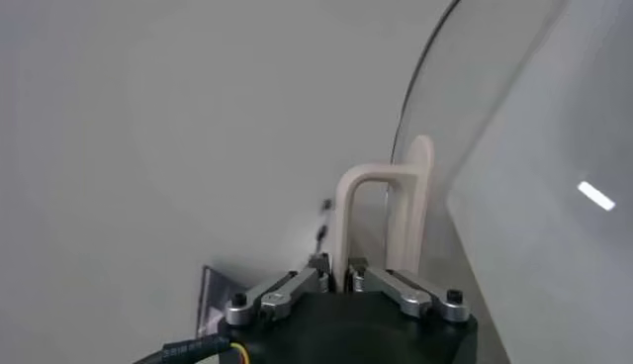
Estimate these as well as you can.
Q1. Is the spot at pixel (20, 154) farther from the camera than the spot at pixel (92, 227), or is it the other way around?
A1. the spot at pixel (92, 227)

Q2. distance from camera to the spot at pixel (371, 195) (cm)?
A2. The depth is 67.8 cm.

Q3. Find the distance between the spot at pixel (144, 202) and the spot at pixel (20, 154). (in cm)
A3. About 24.9 cm, straight-line.

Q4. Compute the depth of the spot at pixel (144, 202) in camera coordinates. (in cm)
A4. It's 71.6 cm away.

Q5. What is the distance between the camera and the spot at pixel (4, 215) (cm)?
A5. About 75.0 cm from the camera.

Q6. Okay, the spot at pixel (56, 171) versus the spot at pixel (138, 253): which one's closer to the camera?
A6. The spot at pixel (56, 171) is closer to the camera.

